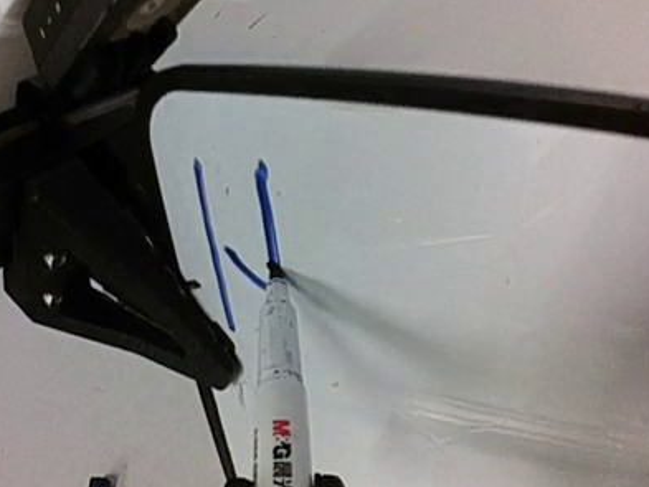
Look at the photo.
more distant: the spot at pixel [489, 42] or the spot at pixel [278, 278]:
The spot at pixel [489, 42]
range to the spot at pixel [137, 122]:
137 mm
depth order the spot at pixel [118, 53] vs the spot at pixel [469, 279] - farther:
The spot at pixel [118, 53]
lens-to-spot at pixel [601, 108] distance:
74 mm
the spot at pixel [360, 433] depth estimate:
152 mm
